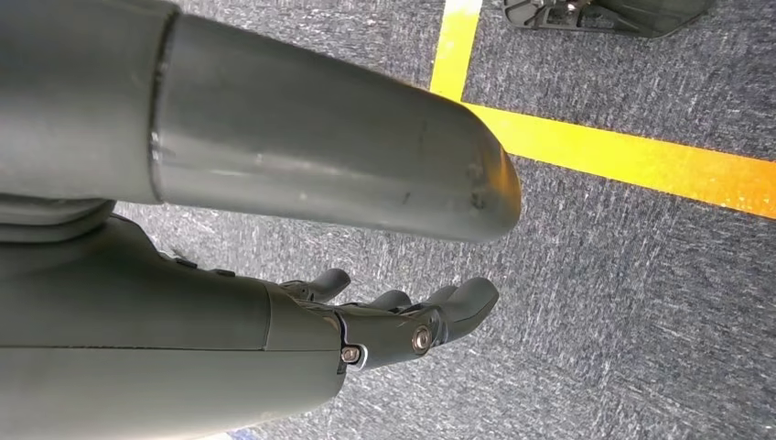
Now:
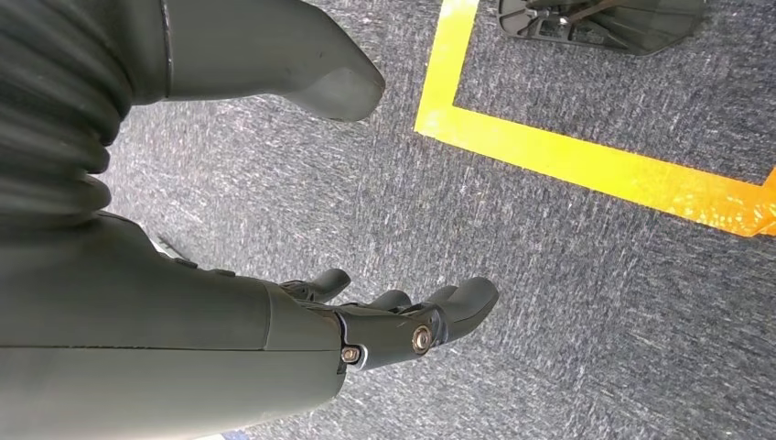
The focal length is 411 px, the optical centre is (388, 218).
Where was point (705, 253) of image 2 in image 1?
[732, 238]
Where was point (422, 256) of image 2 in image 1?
[436, 255]
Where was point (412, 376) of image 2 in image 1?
[430, 379]
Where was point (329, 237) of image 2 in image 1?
[341, 242]
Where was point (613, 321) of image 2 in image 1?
[638, 313]
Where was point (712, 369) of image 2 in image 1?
[746, 360]
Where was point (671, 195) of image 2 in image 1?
[692, 180]
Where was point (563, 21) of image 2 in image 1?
[571, 7]
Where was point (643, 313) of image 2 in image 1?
[669, 303]
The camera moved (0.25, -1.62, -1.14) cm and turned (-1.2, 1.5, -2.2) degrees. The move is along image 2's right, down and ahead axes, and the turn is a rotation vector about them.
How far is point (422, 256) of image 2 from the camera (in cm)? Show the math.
Match in image 1: (436, 255)
Lens distortion: small
With the camera's turn undone = (436, 255) rotated by (1.2, -1.5, 2.2) degrees = (424, 248)
Disparity in y = 248 - 256 = -8 px, too small to triangulate
Depth by eye ≈ 85.0 cm
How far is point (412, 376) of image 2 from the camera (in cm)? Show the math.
Match in image 1: (430, 379)
Lens distortion: small
With the camera's turn undone = (430, 379) rotated by (1.2, -1.5, 2.2) degrees = (413, 370)
Disparity in y = 370 - 376 = -6 px, too small to triangulate
Depth by eye ≈ 89.1 cm
